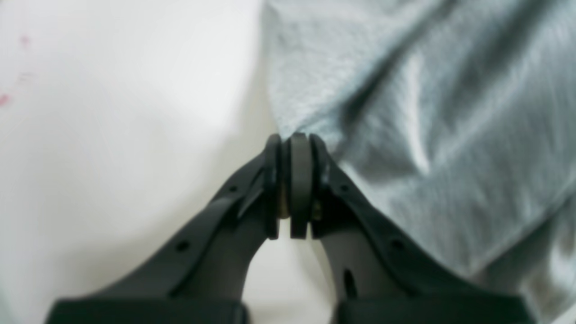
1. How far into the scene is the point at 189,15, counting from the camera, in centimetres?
18.0cm
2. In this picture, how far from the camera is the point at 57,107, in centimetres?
21.4cm
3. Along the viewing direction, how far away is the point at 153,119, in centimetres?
19.7cm
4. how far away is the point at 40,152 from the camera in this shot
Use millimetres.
222mm
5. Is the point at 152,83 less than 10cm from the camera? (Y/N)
N
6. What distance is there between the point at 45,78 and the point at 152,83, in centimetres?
11.3cm
